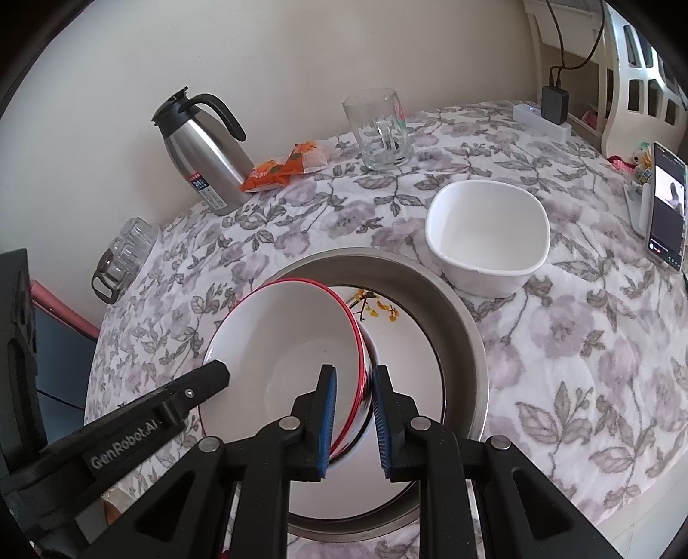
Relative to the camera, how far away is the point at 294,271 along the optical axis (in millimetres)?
240

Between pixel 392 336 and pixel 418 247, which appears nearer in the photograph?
pixel 392 336

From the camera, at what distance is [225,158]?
0.39 metres

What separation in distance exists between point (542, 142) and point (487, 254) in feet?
0.95

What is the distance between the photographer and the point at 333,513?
130 millimetres

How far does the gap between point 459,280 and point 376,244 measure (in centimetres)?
11.6

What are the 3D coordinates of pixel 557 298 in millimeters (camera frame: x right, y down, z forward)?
(198, -4, 193)

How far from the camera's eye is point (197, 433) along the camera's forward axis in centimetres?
26.0

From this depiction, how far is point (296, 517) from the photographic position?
5.29 inches

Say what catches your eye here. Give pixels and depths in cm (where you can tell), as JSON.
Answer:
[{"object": "glass mug", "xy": [381, 128]}, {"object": "steel basin", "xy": [460, 326], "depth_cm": 16.0}, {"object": "phone", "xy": [666, 206]}, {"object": "plain white squarish bowl", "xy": [488, 232], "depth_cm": 24.9}, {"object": "steel thermos jug", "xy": [201, 158], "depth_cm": 36.9}, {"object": "white plate", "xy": [409, 348], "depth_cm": 17.4}]

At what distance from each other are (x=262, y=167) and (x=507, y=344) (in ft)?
1.57

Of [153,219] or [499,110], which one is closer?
[499,110]

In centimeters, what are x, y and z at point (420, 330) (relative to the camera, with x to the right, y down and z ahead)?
(4.8, 1.9, 17.1)

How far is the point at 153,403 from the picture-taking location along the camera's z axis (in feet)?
0.24

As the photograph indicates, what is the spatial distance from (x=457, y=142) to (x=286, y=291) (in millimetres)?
384

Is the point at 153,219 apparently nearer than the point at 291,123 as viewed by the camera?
No

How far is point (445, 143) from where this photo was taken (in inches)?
13.81

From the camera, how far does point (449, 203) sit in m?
0.23
